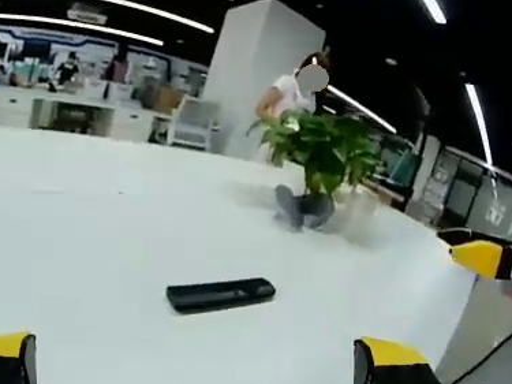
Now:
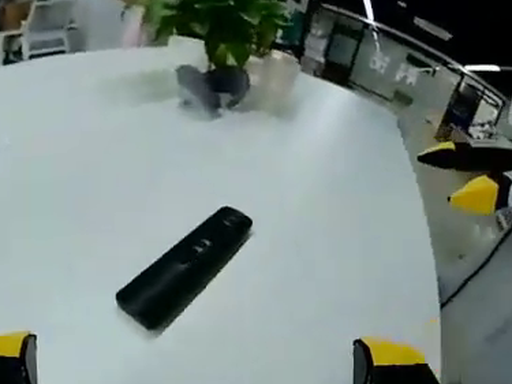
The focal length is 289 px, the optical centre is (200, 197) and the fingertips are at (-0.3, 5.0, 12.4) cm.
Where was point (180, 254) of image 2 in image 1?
[216, 286]
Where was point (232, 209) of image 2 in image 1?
[266, 282]
